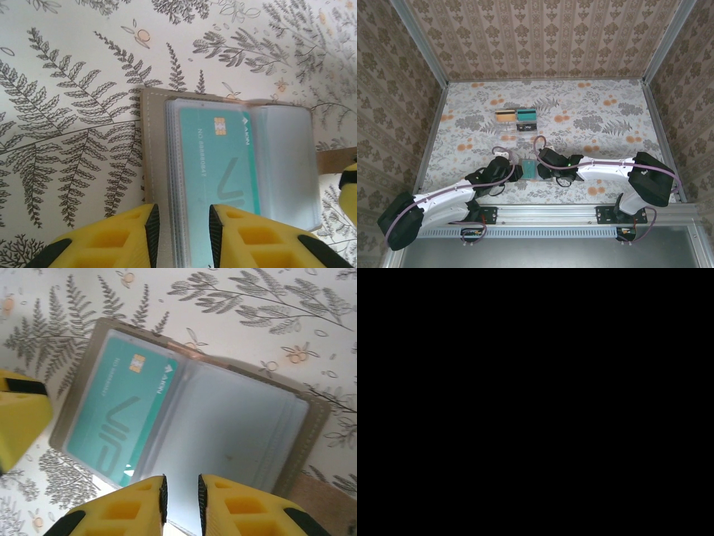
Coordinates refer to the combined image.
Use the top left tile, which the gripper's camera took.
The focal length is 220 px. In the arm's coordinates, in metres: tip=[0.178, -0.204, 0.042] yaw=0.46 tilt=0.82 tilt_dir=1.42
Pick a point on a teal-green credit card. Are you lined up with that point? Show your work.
Teal-green credit card: at (223, 162)
Where the gripper would land if lowered vertically: (163, 208)
Gap right in the picture ~ 0.037 m
Gap up in the picture ~ 0.024 m
Picture right, in the arm's axes = (cos(yaw), sin(yaw)) = (cos(0.46), sin(0.46)) = (0.896, 0.444)
Picture up, in the arm's axes = (-sin(yaw), cos(yaw)) = (-0.444, 0.896)
Move = gap right * picture right + gap up * picture up = 0.037 * (0.896, 0.444) + 0.024 * (-0.444, 0.896) = (0.022, 0.038) m
Target = tip + move = (0.178, -0.204) + (0.022, 0.038) = (0.200, -0.166) m
Distance to move = sqrt(0.022**2 + 0.038**2) = 0.044 m
Lined up (within 0.02 m)? 0.044 >= 0.02, so no
